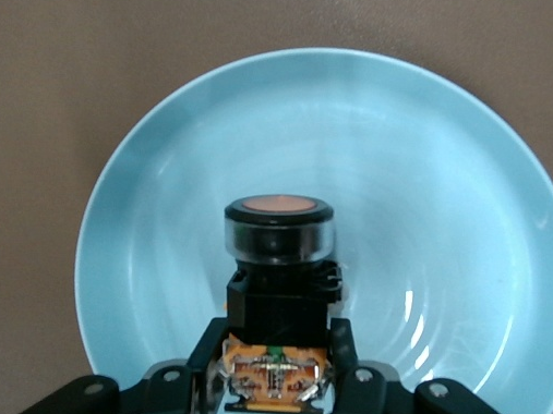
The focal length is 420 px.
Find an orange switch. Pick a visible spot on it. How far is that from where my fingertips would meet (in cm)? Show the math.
Where the fingertips would meet: pixel (279, 357), depth ≈ 16.4 cm
Orange switch: pixel (277, 242), depth ≈ 12.7 cm
Ahead = object depth - fingertip depth = 12.7 - 16.4 = -3.7 cm
Right of the fingertips ≈ 0.2 cm
Down from the fingertips ≈ -4.9 cm
Straight-line distance = √(ahead² + right² + down²) = √((-3.7)² + 0.2² + (-4.9)²) = 6.1 cm
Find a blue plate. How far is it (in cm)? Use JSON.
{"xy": [443, 215], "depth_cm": 15.9}
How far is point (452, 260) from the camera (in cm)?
16.2
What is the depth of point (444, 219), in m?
0.16
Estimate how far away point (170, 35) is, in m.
0.16
